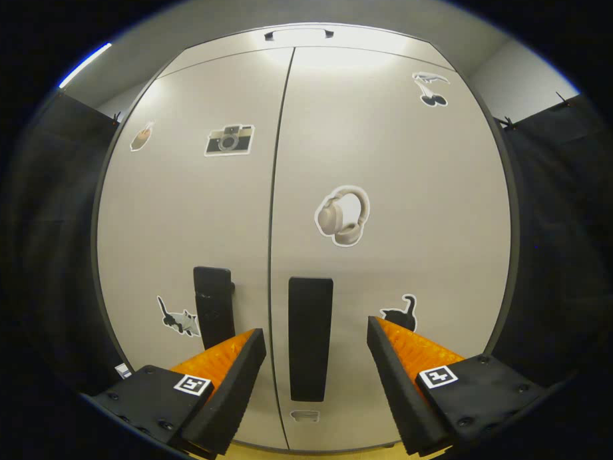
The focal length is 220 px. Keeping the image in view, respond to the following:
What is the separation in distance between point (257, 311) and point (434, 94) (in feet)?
1.12

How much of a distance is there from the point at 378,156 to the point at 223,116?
16.6 cm

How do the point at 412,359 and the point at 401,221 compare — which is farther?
the point at 401,221

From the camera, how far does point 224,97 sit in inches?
7.45

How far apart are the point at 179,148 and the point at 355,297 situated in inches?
9.73

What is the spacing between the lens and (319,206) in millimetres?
176

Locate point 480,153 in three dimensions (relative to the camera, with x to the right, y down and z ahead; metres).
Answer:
(0.198, -0.102, 0.168)

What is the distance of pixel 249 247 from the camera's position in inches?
7.01

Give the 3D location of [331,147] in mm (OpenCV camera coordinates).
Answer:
(22, -85, 179)

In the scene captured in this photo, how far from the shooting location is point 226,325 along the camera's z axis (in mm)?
143

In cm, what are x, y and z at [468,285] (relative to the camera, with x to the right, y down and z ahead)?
(16.2, 6.2, 16.1)

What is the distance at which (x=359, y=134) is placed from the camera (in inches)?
7.02

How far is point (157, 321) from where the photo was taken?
18.2 cm

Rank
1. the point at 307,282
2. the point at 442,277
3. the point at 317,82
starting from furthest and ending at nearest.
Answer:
the point at 317,82 > the point at 442,277 > the point at 307,282

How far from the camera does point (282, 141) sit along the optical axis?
18.1cm

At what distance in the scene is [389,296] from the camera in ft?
0.55

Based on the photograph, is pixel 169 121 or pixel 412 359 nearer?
pixel 412 359

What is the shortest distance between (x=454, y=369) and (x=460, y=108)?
0.30 metres

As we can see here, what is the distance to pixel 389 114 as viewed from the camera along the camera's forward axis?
0.584 ft

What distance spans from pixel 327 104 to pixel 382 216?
0.14 metres

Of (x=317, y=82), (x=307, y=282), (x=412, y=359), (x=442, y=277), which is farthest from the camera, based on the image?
(x=317, y=82)

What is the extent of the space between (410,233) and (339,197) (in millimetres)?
72
